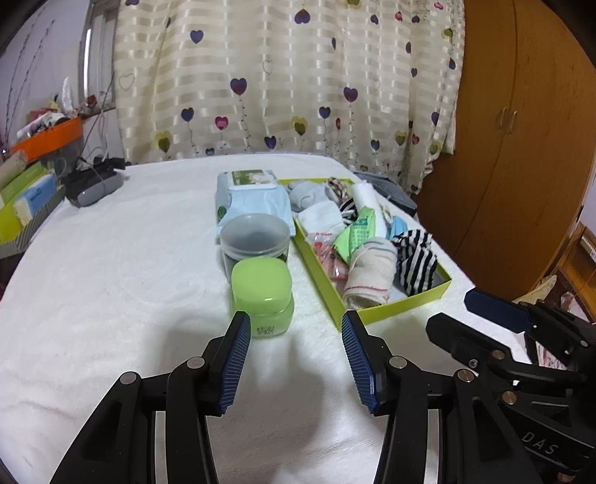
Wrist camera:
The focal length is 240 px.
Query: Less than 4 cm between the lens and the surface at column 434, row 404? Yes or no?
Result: No.
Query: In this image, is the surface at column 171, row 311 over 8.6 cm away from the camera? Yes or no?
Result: Yes.
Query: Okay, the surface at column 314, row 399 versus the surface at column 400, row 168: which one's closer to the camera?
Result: The surface at column 314, row 399.
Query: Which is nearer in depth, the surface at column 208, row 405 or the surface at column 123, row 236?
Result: The surface at column 208, row 405.
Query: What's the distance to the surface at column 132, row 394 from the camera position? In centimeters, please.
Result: 5.1 cm.
